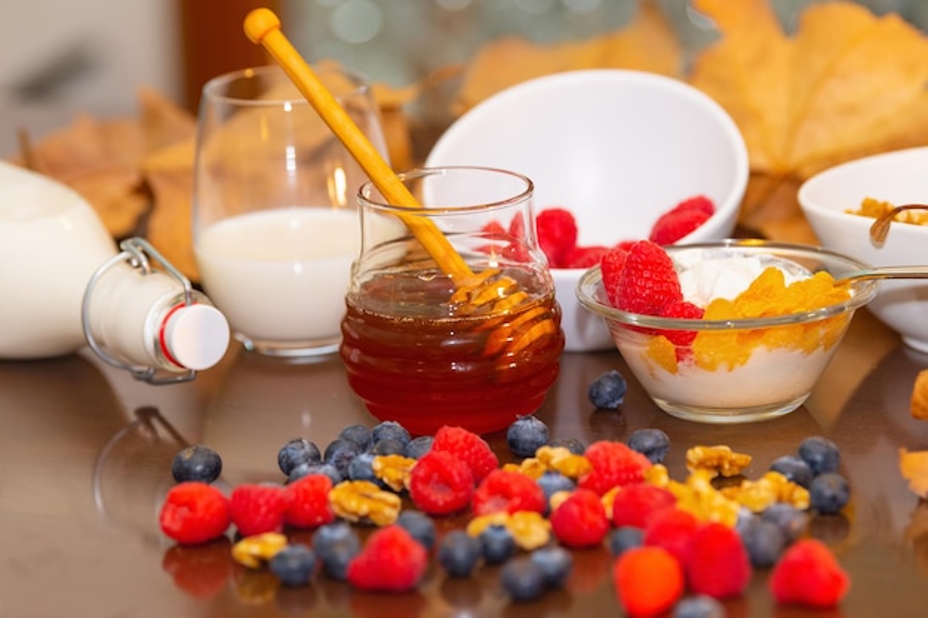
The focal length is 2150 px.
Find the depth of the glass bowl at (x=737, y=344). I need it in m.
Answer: 0.694 m.
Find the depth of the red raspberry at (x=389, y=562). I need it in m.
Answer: 0.609 m.
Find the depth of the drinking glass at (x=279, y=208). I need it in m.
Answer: 0.815 m.
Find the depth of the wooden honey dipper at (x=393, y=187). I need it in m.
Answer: 0.722 m.
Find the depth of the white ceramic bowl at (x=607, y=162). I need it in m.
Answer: 0.873 m.
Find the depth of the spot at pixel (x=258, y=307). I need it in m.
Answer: 0.794 m.
